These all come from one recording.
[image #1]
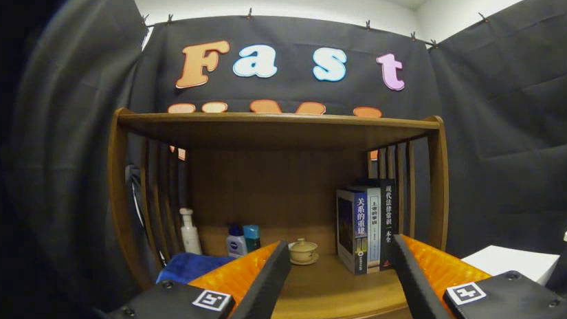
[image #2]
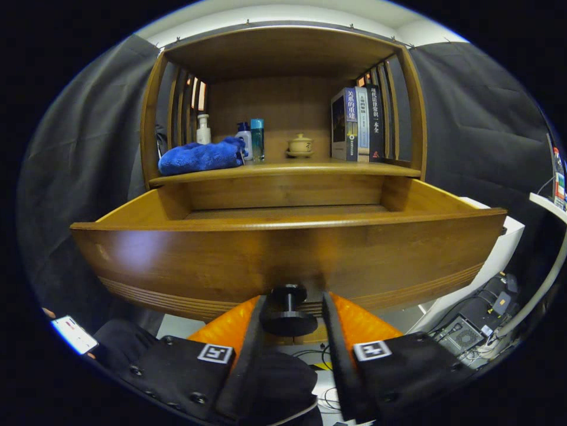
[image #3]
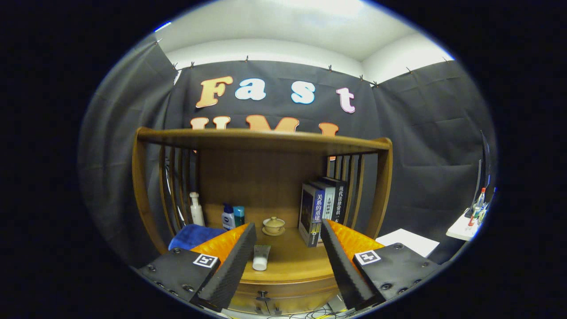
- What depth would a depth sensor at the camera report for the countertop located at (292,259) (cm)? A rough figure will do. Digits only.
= 36
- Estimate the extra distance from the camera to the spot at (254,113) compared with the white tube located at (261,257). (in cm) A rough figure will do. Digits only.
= 62
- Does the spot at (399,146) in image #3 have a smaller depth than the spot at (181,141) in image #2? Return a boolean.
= false
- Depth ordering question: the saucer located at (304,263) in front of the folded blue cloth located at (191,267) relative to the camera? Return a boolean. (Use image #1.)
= false
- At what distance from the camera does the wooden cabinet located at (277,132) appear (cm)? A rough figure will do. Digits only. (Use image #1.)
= 44
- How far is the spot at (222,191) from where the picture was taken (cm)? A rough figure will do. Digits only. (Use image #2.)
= 45
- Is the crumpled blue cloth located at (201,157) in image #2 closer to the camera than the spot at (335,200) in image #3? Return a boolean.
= true
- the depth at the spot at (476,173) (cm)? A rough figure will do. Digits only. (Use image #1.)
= 99
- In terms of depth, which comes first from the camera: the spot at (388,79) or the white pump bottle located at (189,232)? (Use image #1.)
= white pump bottle located at (189,232)
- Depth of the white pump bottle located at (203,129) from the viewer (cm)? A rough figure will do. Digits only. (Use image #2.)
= 55
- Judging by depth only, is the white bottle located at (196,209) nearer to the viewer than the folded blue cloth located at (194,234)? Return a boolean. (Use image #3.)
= false
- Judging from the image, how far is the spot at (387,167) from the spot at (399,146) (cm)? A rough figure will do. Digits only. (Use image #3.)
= 110
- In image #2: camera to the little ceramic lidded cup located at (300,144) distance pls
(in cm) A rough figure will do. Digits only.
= 58
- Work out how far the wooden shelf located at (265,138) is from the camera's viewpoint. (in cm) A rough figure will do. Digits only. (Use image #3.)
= 24
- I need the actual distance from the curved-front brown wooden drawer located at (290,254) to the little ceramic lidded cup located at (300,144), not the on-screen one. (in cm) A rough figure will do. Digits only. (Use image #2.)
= 54
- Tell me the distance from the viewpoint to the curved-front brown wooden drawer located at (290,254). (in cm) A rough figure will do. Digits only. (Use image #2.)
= 13
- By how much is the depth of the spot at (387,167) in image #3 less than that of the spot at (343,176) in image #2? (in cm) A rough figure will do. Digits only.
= 16
